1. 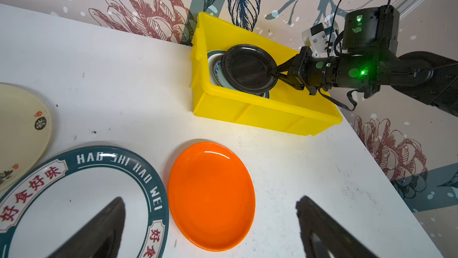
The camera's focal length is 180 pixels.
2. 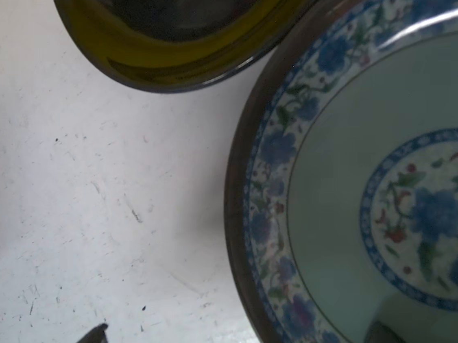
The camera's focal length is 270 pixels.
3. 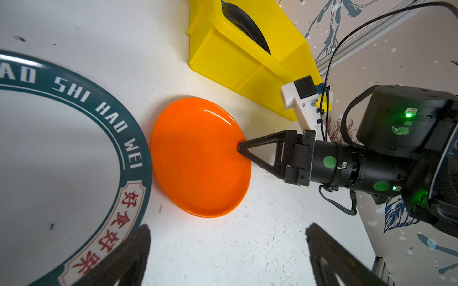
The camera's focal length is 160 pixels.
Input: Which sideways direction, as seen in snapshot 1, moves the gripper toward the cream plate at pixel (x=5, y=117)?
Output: Left.
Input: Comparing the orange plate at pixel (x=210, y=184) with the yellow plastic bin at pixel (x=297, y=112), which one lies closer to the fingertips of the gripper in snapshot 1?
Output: The orange plate.
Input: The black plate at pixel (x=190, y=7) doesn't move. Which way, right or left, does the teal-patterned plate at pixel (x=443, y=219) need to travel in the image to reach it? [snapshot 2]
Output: Left.
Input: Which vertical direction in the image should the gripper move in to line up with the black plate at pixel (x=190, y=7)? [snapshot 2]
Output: Up.
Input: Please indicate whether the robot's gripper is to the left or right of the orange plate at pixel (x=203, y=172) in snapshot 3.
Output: Right.
